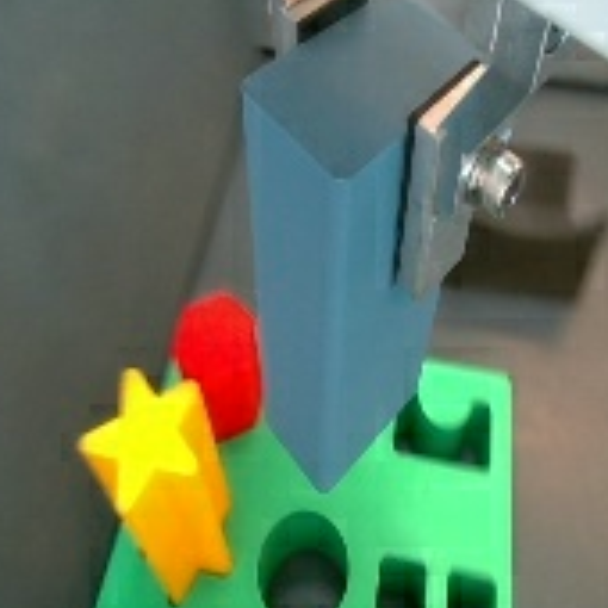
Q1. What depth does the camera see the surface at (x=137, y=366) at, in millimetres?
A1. 425 millimetres

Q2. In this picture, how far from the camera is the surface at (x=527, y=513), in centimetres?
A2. 37.7 centimetres

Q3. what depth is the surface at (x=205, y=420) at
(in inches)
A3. 10.9 inches

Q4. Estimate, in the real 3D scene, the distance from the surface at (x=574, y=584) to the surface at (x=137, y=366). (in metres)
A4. 0.326 metres

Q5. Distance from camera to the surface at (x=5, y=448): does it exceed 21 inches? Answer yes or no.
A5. no

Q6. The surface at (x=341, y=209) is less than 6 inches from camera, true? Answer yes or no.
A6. yes

